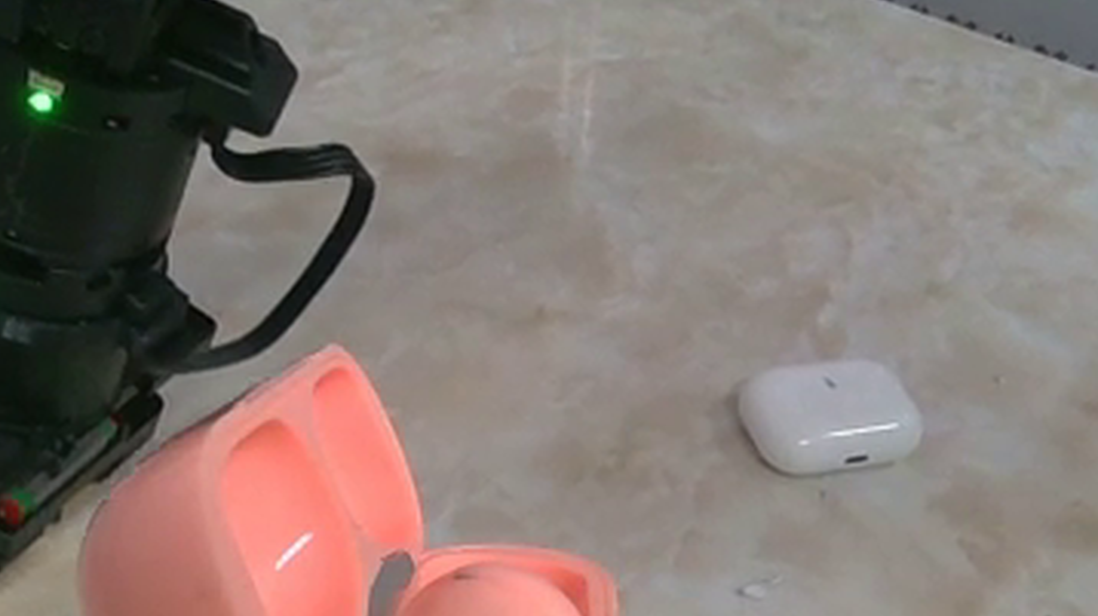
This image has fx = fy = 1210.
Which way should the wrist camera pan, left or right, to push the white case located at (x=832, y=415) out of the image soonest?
Left.

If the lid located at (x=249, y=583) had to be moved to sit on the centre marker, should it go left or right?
Right.

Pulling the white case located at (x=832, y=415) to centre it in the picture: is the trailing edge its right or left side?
Right.

